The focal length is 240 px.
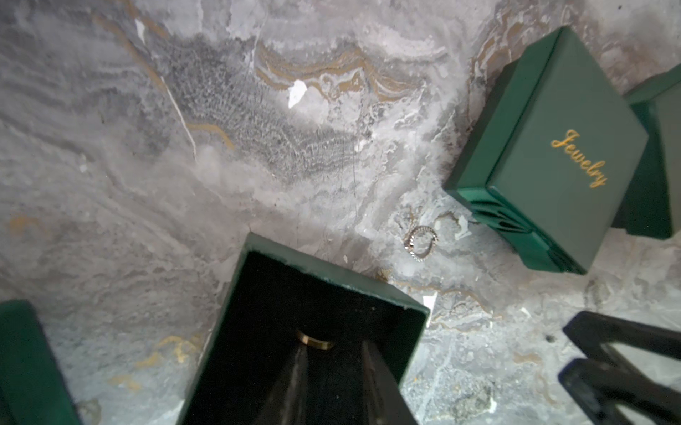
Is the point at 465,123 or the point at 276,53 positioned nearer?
the point at 276,53

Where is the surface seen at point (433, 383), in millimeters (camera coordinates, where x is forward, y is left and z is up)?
(148, -57, -99)

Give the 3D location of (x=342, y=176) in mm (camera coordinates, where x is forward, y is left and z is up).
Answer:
(120, -1, 16)

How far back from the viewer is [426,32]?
0.423 feet

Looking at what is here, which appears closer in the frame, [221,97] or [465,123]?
[221,97]

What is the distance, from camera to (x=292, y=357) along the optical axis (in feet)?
0.272

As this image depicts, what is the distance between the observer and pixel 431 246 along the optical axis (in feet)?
0.458

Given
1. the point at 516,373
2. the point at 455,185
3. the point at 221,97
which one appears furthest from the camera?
the point at 516,373

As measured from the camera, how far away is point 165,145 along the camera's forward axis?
3.75 inches

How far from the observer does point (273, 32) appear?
105 millimetres

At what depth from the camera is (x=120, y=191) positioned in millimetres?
92

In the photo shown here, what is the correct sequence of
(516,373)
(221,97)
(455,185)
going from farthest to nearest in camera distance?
(516,373), (455,185), (221,97)

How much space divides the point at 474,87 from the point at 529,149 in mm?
52

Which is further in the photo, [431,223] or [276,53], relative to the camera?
[431,223]

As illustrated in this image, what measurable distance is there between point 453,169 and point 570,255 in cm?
7.0

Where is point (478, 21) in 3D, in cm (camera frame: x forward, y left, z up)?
(13.9, -7.8, 10.0)

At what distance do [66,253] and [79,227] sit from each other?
10mm

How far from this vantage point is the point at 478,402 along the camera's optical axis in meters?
0.161

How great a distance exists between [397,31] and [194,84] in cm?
9.9

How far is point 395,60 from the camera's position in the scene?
12.4cm

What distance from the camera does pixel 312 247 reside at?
0.385 feet

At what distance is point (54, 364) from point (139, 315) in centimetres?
3.2

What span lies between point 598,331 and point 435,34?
0.157 m
